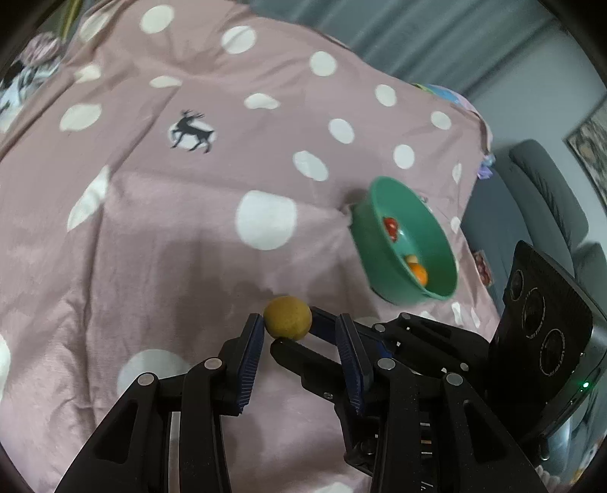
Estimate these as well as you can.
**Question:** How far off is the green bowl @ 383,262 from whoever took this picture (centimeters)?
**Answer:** roughly 25.9 centimetres

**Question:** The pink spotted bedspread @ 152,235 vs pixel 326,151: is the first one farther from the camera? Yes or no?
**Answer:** no

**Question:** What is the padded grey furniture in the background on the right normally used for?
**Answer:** Sitting on

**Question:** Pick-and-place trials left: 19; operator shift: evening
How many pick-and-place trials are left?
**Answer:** 19 trials

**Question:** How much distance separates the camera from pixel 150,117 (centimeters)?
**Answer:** roughly 22.4 centimetres

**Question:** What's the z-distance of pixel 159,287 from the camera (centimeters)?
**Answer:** roughly 16.2 centimetres

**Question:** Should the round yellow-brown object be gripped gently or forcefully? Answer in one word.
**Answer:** Gently

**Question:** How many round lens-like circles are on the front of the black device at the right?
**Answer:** Three

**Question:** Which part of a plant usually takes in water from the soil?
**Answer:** The roots

